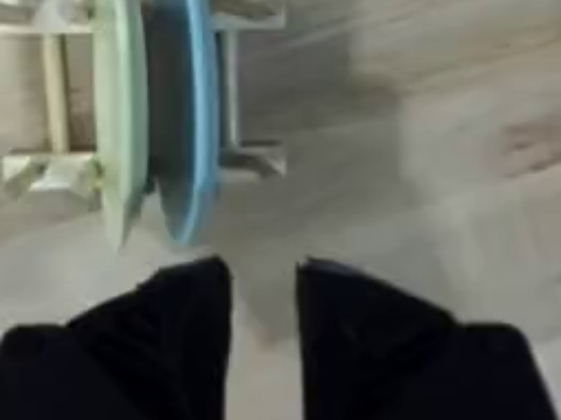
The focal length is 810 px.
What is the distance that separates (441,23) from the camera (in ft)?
1.252

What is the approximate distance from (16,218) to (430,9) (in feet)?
0.710

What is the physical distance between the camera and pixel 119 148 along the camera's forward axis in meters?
0.278

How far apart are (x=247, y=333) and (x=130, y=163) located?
15.4 centimetres

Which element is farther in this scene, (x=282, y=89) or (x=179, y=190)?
(x=282, y=89)

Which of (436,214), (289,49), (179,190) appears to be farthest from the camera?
(436,214)

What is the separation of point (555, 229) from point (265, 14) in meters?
0.182

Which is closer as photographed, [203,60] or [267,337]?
[203,60]

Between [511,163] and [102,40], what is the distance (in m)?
0.206

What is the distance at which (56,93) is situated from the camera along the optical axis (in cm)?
35.6

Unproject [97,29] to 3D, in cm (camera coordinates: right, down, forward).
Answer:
(-7.4, -7.3, 32.7)

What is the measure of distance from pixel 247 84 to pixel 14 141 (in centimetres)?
11.0

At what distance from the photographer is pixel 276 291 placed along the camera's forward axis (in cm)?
39.7

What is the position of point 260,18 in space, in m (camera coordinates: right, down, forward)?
(-0.009, -0.085, 0.360)

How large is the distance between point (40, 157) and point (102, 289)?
70 mm

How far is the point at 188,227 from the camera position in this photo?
28.8 cm

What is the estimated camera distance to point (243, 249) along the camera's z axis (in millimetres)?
391

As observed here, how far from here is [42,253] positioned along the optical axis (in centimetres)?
37.8

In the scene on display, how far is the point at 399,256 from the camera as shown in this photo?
0.403m

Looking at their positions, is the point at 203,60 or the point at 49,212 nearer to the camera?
the point at 203,60

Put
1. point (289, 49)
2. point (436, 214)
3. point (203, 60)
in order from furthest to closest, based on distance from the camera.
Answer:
point (436, 214) > point (289, 49) > point (203, 60)

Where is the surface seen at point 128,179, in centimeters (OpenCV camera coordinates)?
(-5.2, -1.1, 27.4)

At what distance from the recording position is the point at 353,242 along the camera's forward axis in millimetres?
398
